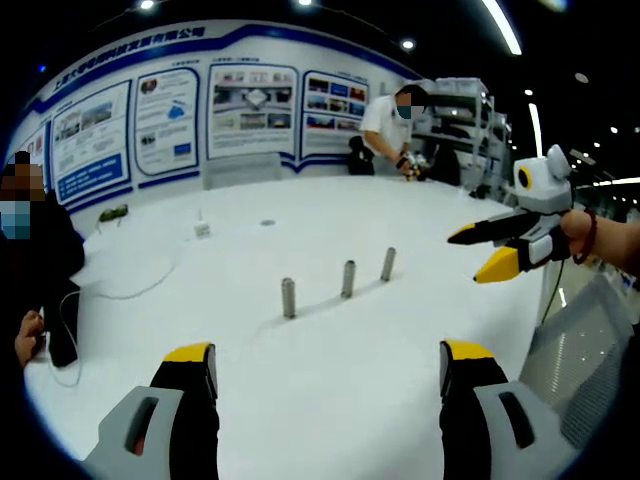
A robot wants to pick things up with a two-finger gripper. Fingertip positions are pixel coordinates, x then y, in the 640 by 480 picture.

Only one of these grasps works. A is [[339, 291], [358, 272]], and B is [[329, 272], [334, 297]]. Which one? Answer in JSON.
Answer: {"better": "A", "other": "misses"}

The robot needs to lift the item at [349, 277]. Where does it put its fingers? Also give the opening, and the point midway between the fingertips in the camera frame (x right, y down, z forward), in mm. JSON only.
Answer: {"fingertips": [[335, 273], [362, 289]], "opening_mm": 49, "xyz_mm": [34, 50, 292]}

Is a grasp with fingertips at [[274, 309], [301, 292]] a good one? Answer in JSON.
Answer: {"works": true}

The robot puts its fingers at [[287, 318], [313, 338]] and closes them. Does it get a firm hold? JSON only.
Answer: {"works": false, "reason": "misses"}

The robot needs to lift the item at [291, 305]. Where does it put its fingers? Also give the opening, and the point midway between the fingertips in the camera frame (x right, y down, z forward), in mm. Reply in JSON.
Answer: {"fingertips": [[280, 293], [297, 307]], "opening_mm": 33, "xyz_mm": [-44, 68, 251]}

